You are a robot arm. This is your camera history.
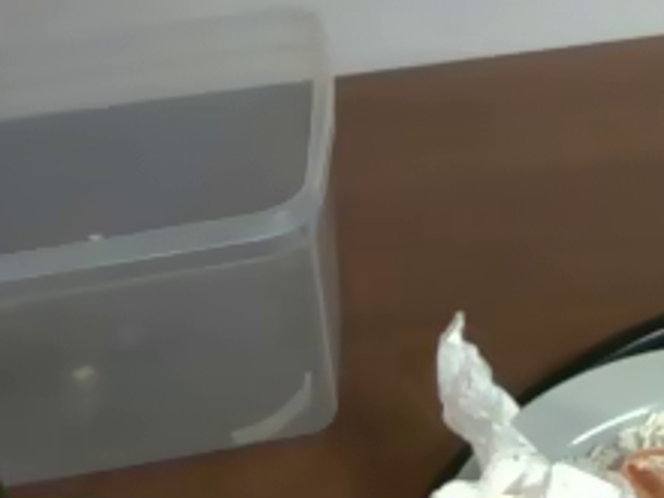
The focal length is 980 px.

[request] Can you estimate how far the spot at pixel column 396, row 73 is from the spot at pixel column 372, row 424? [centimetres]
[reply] approx. 30.7 cm
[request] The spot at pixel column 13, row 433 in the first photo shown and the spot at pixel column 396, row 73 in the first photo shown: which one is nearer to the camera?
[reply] the spot at pixel column 13, row 433 in the first photo shown
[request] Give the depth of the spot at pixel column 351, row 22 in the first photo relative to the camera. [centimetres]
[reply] approx. 60.4 cm
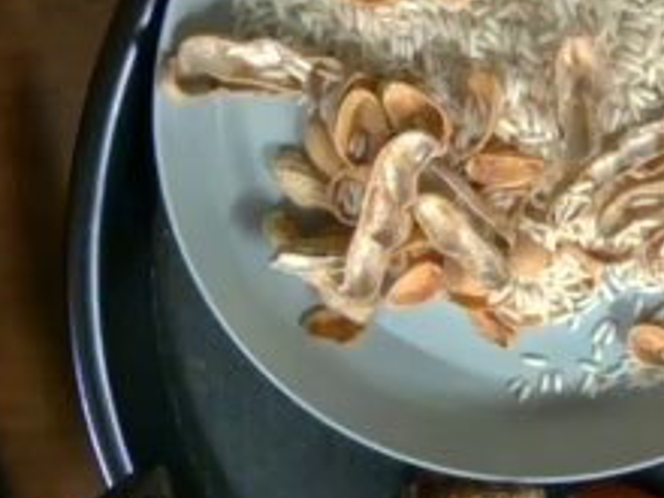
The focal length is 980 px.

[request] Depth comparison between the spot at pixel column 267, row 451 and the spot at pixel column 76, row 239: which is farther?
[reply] the spot at pixel column 267, row 451
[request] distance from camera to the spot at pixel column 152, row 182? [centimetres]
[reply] approx. 25.4 cm
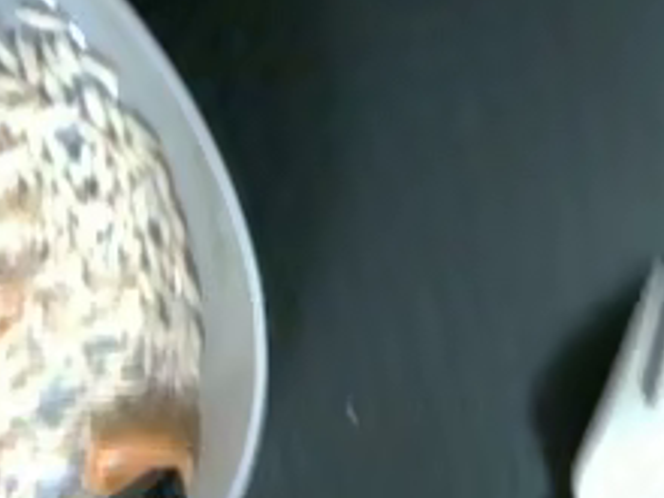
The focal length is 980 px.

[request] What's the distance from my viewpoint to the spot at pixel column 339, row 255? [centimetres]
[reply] approx. 16.6 cm
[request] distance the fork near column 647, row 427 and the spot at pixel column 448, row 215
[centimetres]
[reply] approx. 5.6 cm
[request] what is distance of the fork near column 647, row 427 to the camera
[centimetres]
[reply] approx. 17.6 cm
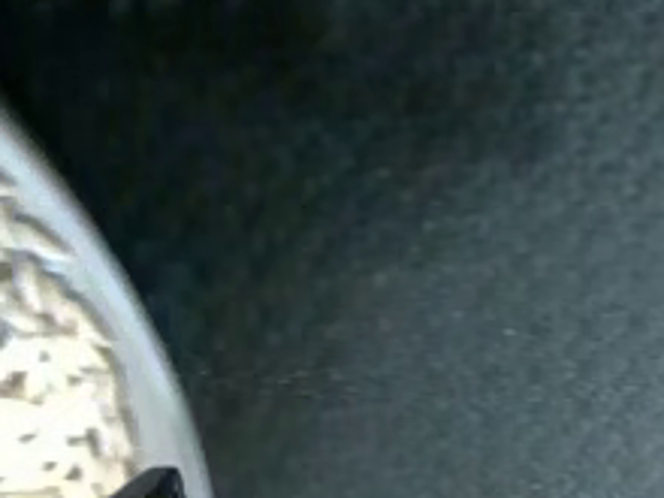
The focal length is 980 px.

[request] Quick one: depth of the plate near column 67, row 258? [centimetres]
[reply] approx. 11.2 cm
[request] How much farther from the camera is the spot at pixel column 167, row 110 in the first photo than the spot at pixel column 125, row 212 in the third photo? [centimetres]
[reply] 31.9 cm
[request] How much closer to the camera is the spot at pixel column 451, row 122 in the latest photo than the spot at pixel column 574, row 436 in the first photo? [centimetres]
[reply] 20.8 cm
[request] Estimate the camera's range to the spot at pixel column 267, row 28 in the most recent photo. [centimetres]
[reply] approx. 10.4 cm
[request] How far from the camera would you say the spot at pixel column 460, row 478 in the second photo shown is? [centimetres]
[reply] approx. 26.1 cm
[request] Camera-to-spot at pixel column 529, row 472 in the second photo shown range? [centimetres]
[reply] approx. 25.7 cm
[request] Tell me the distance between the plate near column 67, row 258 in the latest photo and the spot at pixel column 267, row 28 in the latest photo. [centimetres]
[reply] approx. 3.3 cm
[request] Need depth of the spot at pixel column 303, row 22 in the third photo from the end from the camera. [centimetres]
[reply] approx. 23.2 cm
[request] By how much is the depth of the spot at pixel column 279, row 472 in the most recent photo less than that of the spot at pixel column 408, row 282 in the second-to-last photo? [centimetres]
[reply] 3.4 cm
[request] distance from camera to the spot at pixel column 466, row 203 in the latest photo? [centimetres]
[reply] approx. 11.5 cm
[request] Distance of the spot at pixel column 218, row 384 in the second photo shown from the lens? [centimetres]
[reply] approx. 28.1 cm
